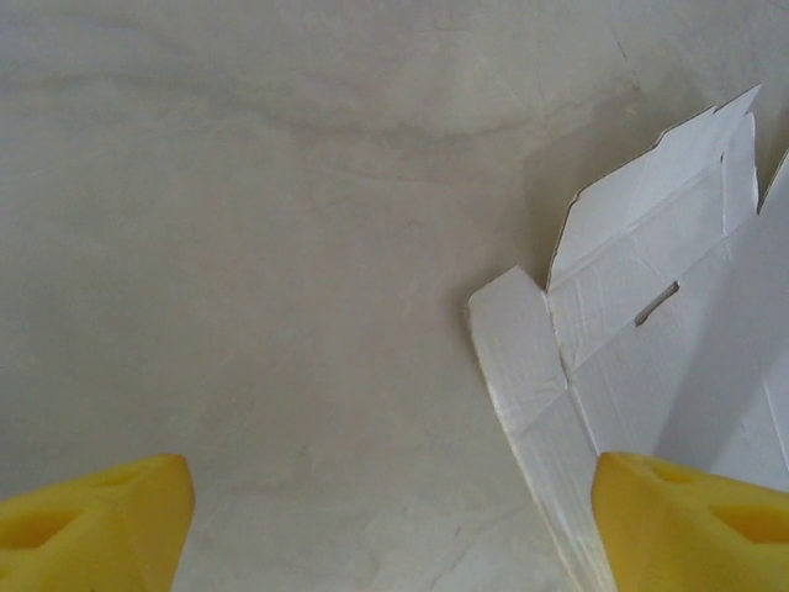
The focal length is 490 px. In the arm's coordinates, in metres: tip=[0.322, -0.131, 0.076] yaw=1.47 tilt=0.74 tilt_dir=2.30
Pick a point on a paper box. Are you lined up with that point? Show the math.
Paper box: at (650, 350)
Going straight down, the gripper lands at: (286, 430)
Offset right in the picture ≈ 0.178 m
Offset up in the picture ≈ 0.018 m
Picture right, in the arm's axes = (cos(yaw), sin(yaw)) = (cos(1.47), sin(1.47)) = (0.101, 0.995)
Picture up, in the arm's axes = (-sin(yaw), cos(yaw)) = (-0.995, 0.101)
Move = offset right · picture right + offset up · picture up = 0.178 · (0.101, 0.995) + 0.018 · (-0.995, 0.101) = (0.000, 0.179) m
Goal = tip + move = (0.322, -0.131) + (0.000, 0.179) = (0.322, 0.048) m
Length of the move = √(0.000² + 0.179²) = 0.179 m
Lined up (within 0.02 m)? 0.179 ≥ 0.02, so no
